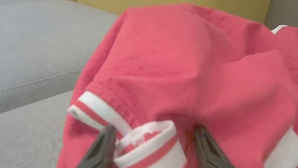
**Question:** Checking: how far is the spot at 47,9 from my camera right now?
**Answer:** 93.9 cm

**Question:** What's the distance to the spot at 167,11 from the camera position?
**Answer:** 14.9 cm

**Question:** Given the spot at 83,134 and the spot at 13,160, return the one closer to the camera.
**Answer:** The spot at 83,134

